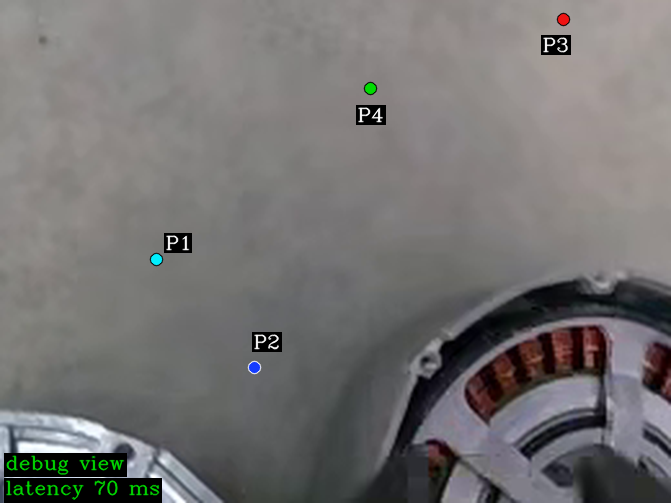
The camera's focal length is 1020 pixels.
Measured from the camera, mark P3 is 0.201 metres away.
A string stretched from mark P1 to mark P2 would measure 0.023 metres.
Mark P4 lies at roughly 0.183 metres from the camera.
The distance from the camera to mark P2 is 0.166 metres.
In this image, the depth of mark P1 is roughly 0.163 metres.
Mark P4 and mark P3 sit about 0.046 metres from each other.
